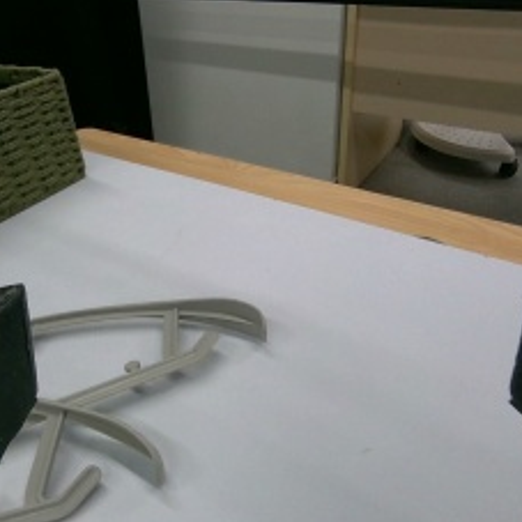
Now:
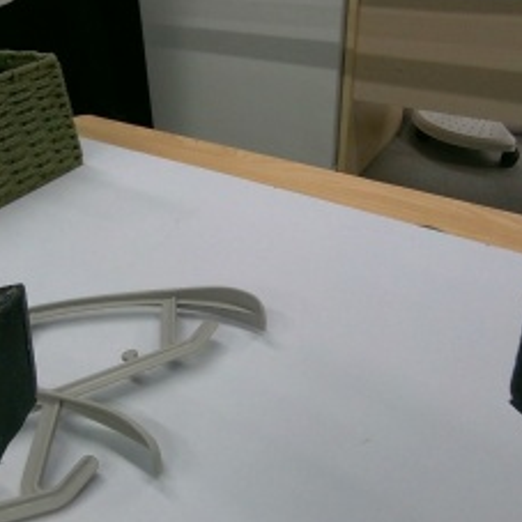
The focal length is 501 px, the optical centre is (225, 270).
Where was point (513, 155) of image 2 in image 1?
[512, 166]
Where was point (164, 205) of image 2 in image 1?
[166, 218]
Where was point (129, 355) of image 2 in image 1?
[132, 366]
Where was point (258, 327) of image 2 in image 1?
[260, 338]
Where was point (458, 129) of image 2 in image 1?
[457, 141]
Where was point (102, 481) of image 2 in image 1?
[105, 491]
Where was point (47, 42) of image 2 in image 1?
[50, 56]
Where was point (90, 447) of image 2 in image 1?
[93, 457]
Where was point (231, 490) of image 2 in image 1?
[233, 500]
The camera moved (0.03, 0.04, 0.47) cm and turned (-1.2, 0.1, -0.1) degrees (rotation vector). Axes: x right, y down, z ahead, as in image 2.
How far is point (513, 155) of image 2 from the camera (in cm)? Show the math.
Match in image 1: (512, 166)
Lens distortion: small
Without the rotation = (512, 166) rotated by (1.2, -0.1, 0.1) degrees = (512, 156)
Disparity in x = 512 − 513 = -1 px, too small to triangulate
Estimated depth ≈ 166.3 cm
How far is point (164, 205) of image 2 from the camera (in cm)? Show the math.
Match in image 1: (166, 218)
Lens distortion: small
Without the rotation = (166, 218) rotated by (1.2, -0.1, 0.1) degrees = (165, 207)
Disparity in y = 207 − 205 = 2 px, too small to triangulate
Estimated depth ≈ 47.9 cm
